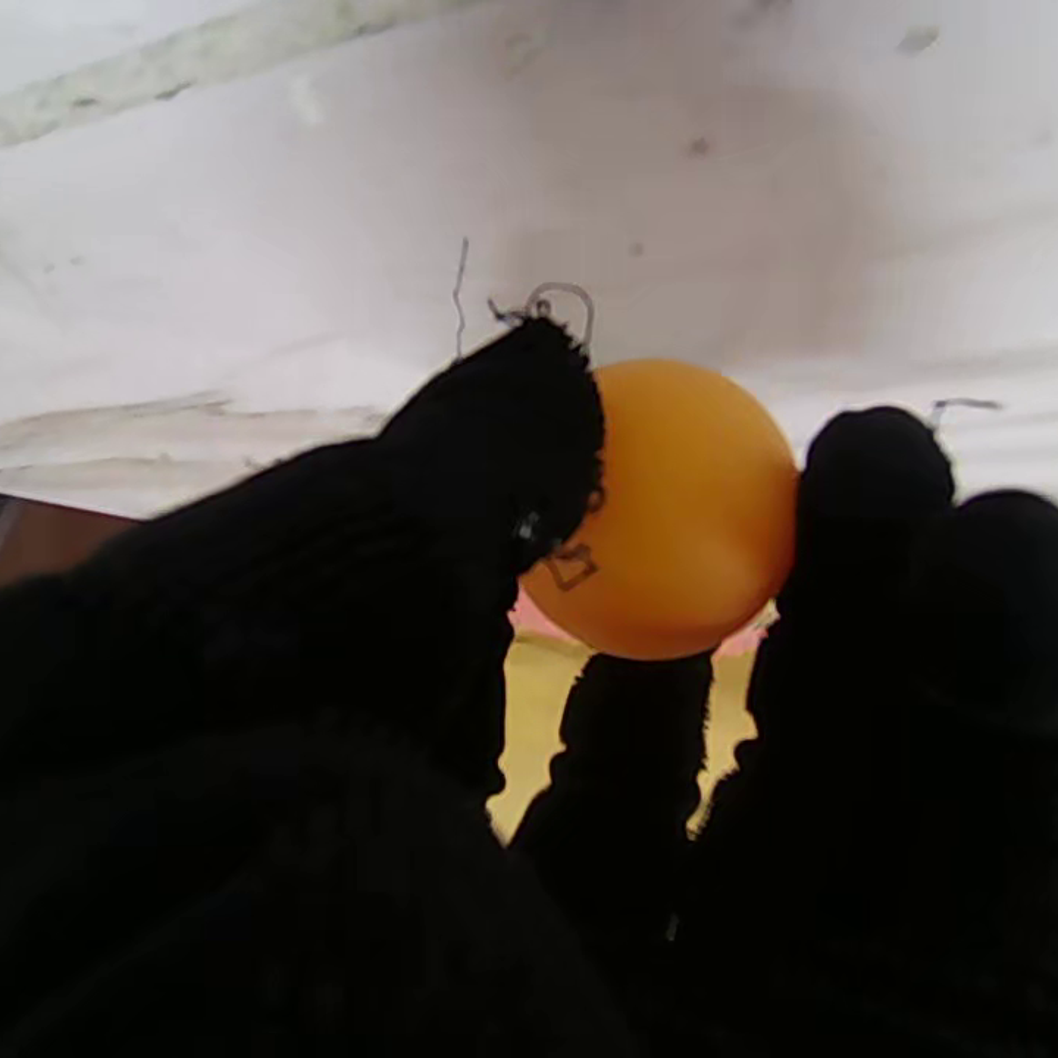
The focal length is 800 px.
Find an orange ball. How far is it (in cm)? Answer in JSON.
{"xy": [667, 570], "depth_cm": 10.6}
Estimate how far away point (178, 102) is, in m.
0.133
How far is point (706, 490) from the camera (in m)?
0.105
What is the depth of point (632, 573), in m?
0.107
